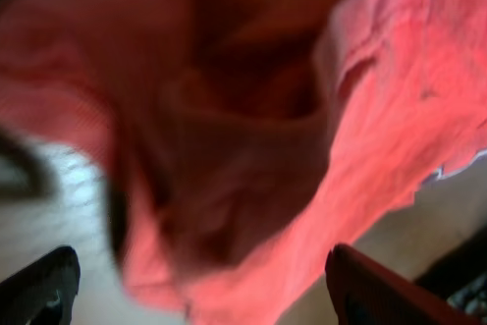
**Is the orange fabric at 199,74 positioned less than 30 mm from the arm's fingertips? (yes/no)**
no

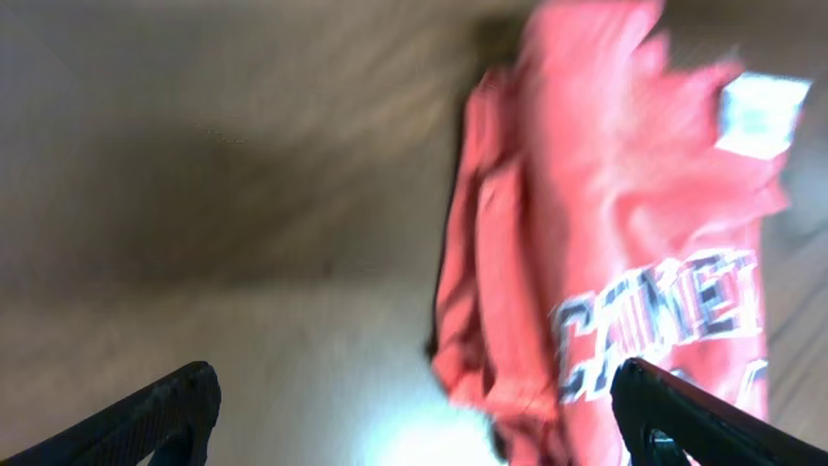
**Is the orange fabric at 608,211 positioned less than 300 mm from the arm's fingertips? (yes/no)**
yes

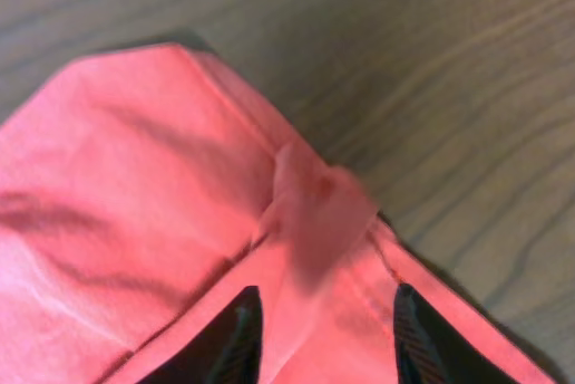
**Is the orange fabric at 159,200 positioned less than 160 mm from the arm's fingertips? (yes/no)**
yes

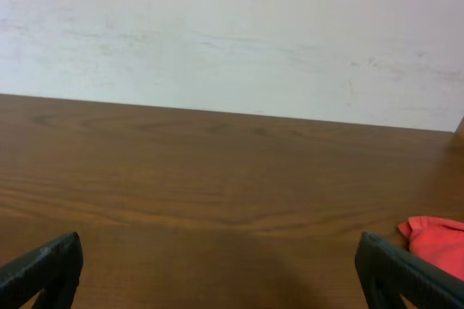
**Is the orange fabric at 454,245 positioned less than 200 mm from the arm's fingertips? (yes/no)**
no

